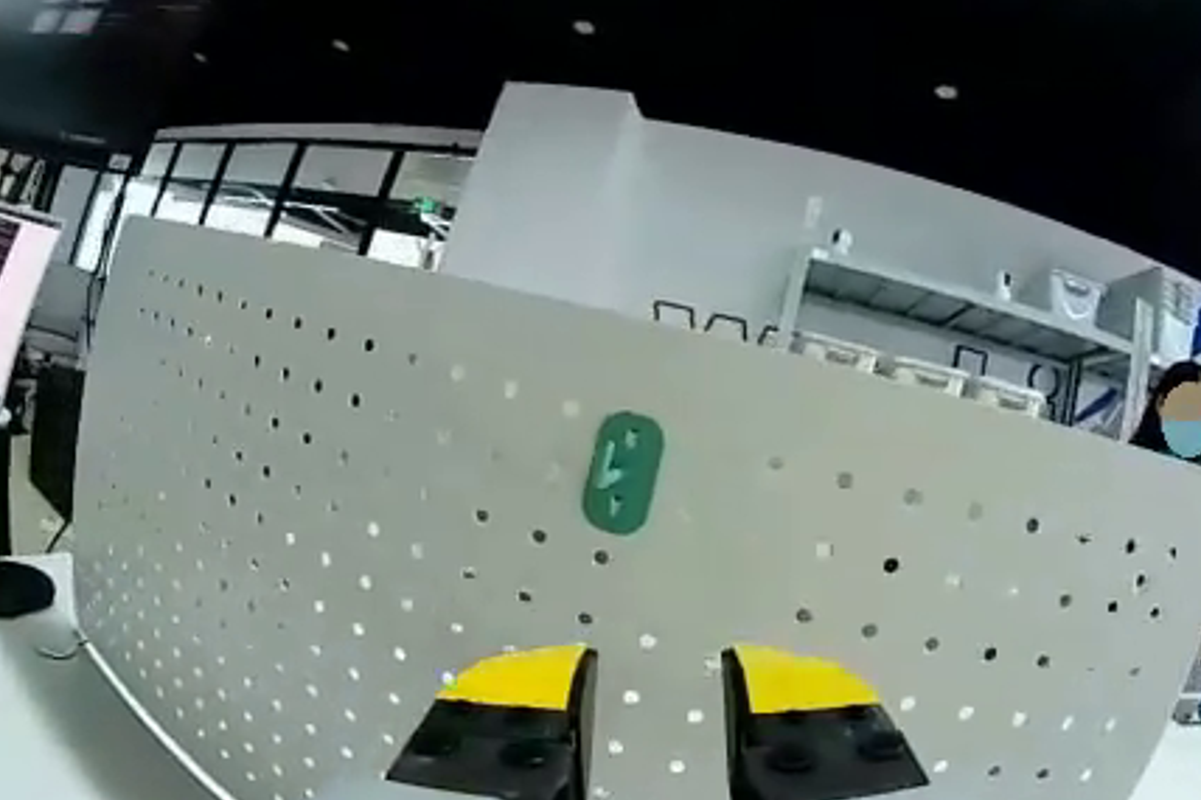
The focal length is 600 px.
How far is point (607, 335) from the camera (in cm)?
22.3
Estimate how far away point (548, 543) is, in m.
0.219
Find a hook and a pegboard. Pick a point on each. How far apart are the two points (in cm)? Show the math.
Hook: pixel (621, 470), depth ≈ 21.5 cm
Pegboard: pixel (335, 523), depth ≈ 24.1 cm
Offset in the image plane ≈ 13.8 cm
Depth offset = 24.1 - 21.5 = 2.6 cm
Distance = √(offset in the image plane² + depth offset²) = √(13.8² + 2.6²) = 14.0 cm
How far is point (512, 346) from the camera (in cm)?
23.1
